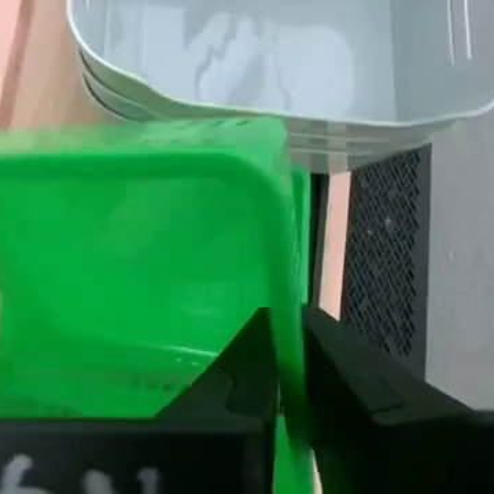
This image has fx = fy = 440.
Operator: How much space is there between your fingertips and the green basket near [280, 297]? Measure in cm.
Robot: 2.9
